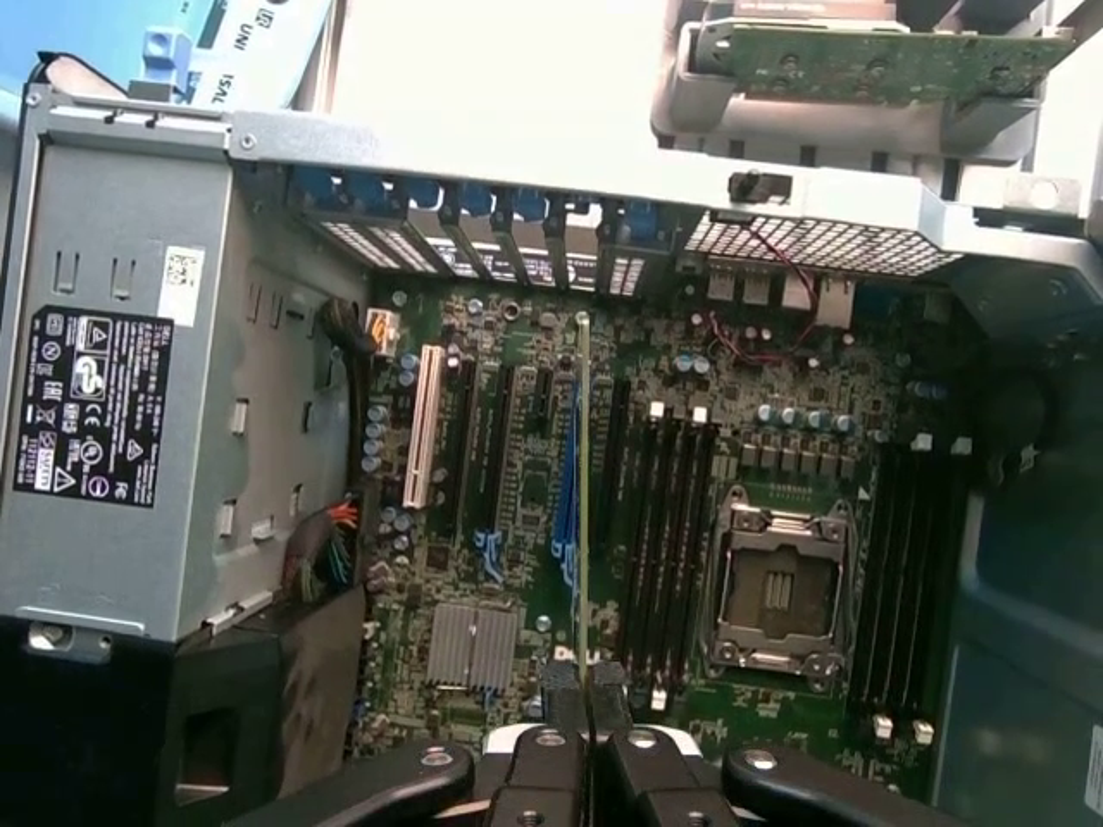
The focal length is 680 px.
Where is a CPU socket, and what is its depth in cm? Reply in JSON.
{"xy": [776, 572], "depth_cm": 35.7}
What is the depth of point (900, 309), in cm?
35.3
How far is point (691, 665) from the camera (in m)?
0.361
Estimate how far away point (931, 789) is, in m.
0.351
